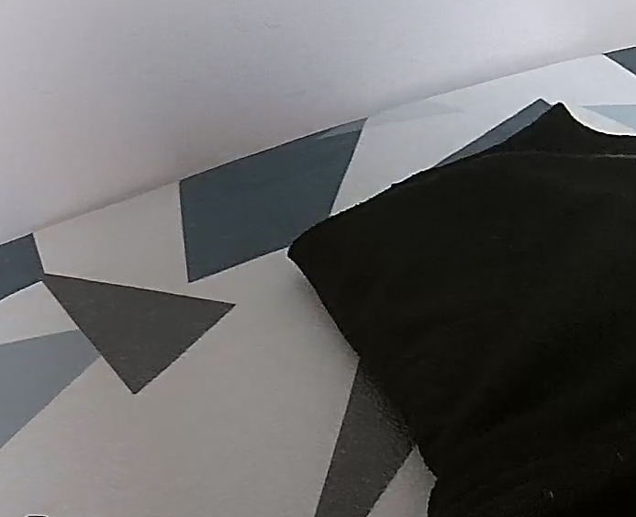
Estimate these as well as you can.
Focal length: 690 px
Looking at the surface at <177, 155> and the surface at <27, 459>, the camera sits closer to the surface at <27, 459>.
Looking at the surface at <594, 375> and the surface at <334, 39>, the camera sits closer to the surface at <594, 375>.
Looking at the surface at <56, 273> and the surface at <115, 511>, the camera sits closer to the surface at <115, 511>.
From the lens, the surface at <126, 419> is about 23.2 centimeters away.
